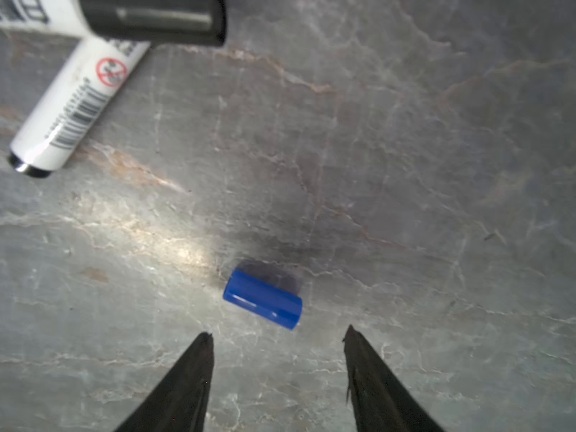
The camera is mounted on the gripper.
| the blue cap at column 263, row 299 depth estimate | 106 millimetres. |
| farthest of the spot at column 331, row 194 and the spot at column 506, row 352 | The spot at column 506, row 352. |
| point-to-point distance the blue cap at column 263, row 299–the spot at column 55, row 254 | 92 millimetres. |
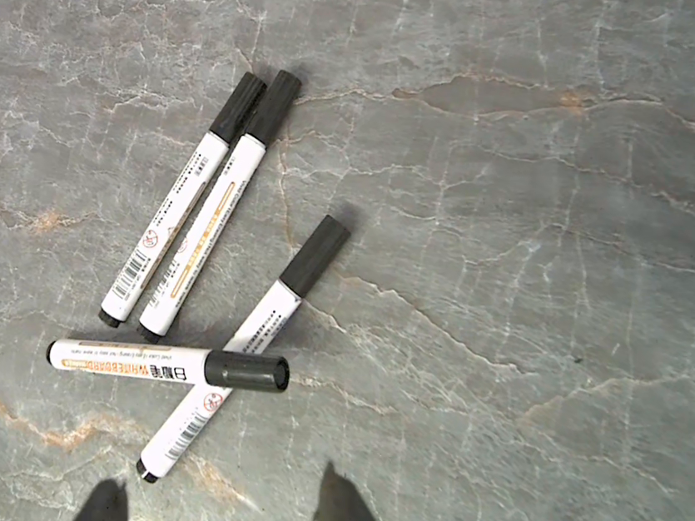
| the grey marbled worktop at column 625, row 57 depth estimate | 238 millimetres. |
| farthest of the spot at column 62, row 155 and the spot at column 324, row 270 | The spot at column 62, row 155. |
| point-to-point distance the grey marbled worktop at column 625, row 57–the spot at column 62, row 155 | 281 millimetres. |
